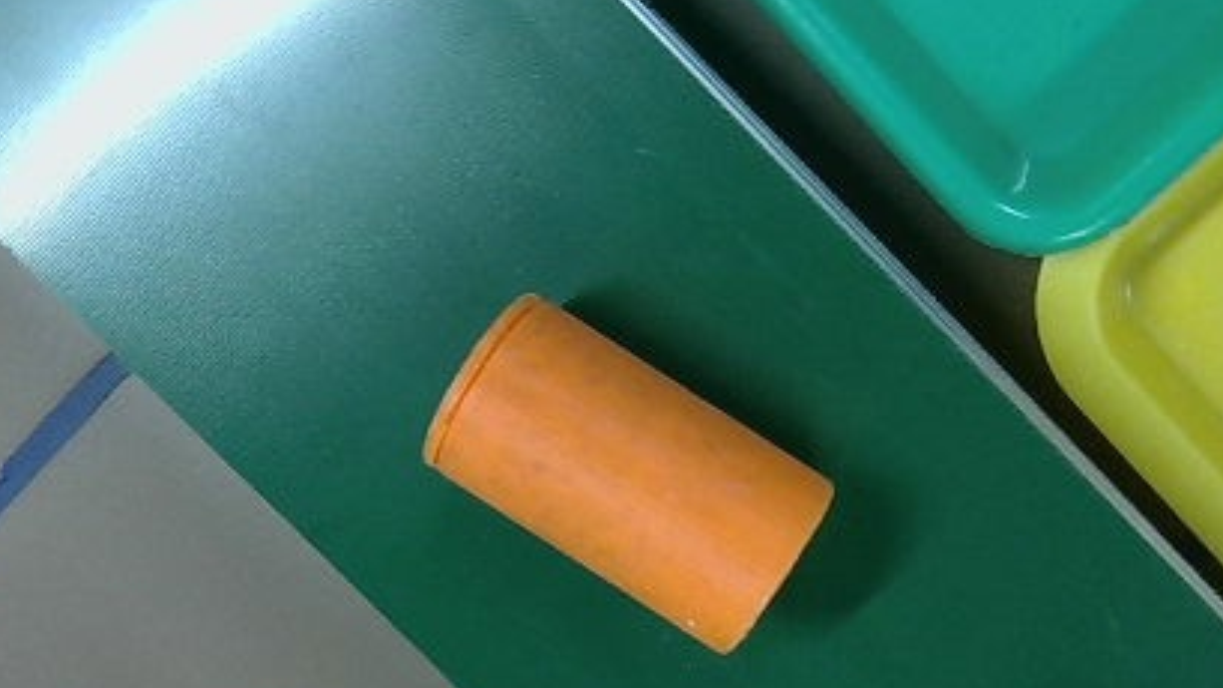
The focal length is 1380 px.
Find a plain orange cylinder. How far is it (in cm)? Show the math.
Position in the image: (608, 459)
Opposite edges: (464, 368), (784, 573)
Size in the image = √((784 - 464)² + (573 - 368)²) = 380 px
Actual size ≈ 8.1 cm
Depth = focal length × actual size / size in the image = 1380 × 8.1 / 380 = 29.4 cm
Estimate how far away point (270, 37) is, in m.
0.313
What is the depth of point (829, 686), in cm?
33.3
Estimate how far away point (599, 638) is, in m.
0.338
